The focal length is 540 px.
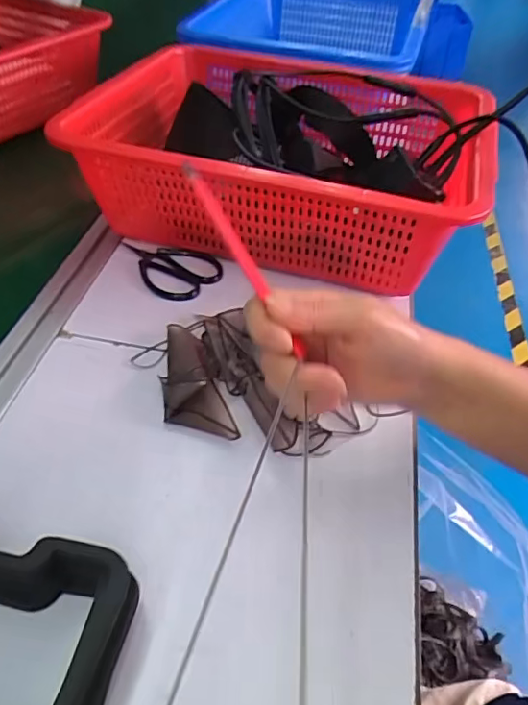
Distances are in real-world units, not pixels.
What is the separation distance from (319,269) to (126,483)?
26.5 cm

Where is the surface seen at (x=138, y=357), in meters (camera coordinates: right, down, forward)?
(-0.103, 0.004, 0.447)

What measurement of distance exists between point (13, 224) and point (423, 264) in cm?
60.9

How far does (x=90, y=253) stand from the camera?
1.775 feet

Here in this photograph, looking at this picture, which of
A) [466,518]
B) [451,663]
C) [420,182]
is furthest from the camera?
[451,663]

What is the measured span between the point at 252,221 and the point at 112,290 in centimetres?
14.6

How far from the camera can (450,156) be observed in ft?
1.72

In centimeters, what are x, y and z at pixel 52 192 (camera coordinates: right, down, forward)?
(-30.1, -22.7, 77.3)

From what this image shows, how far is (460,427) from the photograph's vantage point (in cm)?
35.6

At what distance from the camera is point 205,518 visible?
35.5 centimetres

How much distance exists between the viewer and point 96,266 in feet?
1.77

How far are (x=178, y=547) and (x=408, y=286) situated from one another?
307 mm

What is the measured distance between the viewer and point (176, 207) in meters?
0.51

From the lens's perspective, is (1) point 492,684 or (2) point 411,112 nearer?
(1) point 492,684

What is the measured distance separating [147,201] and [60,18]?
0.48 metres

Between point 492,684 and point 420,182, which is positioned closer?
point 492,684

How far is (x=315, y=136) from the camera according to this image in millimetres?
631

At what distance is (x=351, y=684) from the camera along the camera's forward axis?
0.29 metres

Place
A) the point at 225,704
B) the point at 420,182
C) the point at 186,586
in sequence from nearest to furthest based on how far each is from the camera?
the point at 225,704 → the point at 186,586 → the point at 420,182

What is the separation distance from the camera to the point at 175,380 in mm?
410

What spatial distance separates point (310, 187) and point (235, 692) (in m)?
0.34

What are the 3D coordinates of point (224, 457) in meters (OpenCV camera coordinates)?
(-0.028, 0.074, 0.383)
